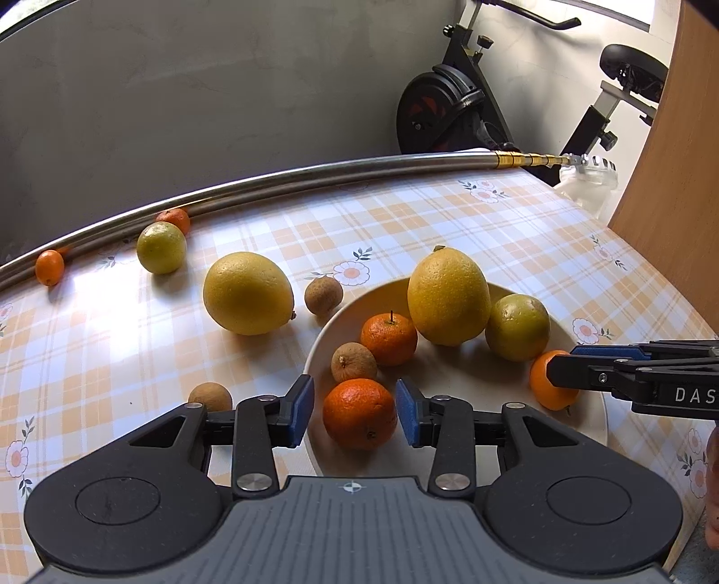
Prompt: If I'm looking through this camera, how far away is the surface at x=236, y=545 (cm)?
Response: The surface at x=236, y=545 sits about 4.2 centimeters away.

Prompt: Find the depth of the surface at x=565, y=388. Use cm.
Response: That's 17.3 centimeters.

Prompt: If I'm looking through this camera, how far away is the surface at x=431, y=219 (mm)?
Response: That's 348 millimeters.

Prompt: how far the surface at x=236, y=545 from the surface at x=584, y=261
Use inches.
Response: Close to 16.3 inches.

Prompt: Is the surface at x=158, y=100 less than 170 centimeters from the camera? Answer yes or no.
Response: Yes

